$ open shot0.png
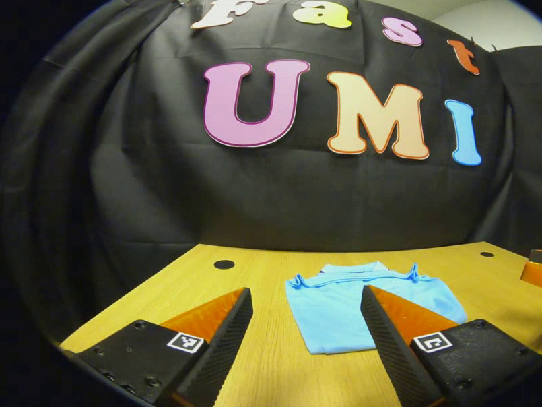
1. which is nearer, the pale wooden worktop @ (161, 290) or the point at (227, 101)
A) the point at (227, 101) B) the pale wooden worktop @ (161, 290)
B
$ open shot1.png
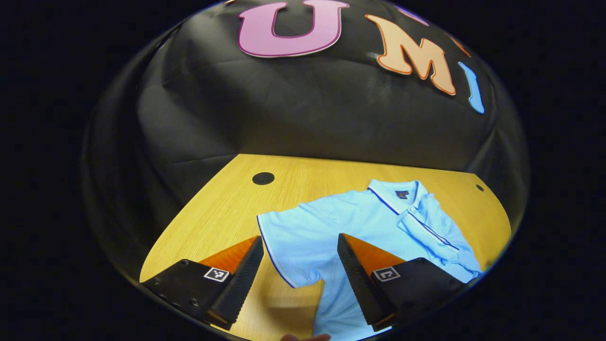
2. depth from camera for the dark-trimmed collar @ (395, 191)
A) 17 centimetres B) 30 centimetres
B
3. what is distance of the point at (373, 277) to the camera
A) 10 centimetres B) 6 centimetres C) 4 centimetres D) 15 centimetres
B
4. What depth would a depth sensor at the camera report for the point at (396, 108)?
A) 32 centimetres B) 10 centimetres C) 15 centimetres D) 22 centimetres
A
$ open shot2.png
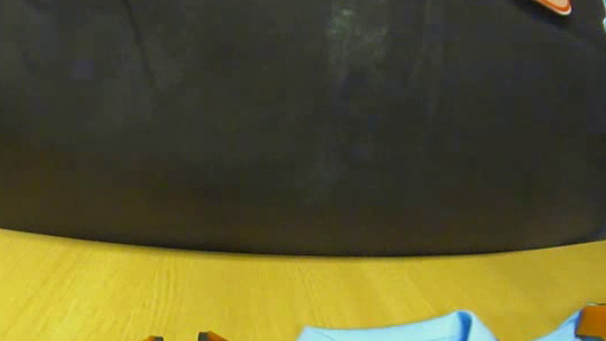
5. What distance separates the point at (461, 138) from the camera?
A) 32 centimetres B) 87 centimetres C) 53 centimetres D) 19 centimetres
A
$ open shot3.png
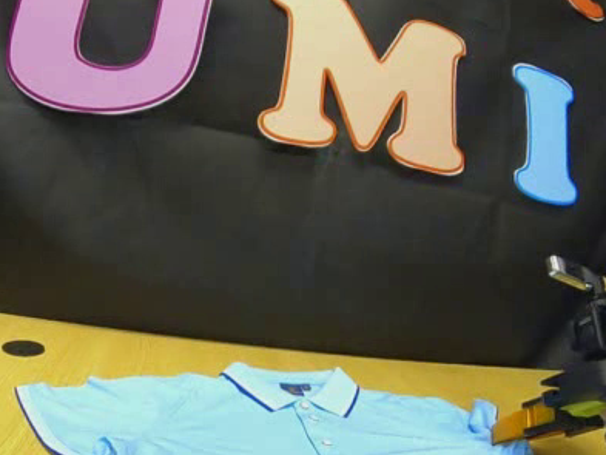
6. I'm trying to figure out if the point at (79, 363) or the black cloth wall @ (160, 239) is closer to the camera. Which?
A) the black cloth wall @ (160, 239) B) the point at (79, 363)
B
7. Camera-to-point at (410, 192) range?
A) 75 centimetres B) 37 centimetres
A
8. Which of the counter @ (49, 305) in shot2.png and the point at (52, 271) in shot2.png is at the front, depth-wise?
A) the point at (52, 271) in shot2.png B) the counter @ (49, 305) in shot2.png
B
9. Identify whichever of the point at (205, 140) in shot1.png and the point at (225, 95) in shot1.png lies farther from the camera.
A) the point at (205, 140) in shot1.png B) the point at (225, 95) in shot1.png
A
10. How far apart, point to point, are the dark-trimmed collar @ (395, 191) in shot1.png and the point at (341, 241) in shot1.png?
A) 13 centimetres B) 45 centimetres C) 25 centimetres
C
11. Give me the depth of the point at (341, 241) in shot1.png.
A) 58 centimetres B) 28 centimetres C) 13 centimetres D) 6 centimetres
C
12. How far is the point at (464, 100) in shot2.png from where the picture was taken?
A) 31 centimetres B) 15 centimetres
A
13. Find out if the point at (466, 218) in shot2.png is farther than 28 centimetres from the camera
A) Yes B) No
A
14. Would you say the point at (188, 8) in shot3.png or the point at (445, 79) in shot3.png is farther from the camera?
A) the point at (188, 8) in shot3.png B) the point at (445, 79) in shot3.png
B
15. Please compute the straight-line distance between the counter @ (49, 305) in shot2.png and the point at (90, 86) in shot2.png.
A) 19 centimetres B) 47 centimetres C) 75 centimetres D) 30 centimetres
A
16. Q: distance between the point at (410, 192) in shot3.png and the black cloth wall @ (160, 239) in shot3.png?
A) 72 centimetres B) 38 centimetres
B
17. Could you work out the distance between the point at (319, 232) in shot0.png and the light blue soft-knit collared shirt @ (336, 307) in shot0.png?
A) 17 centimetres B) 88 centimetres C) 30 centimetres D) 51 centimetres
C
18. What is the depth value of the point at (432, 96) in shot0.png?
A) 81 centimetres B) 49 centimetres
B
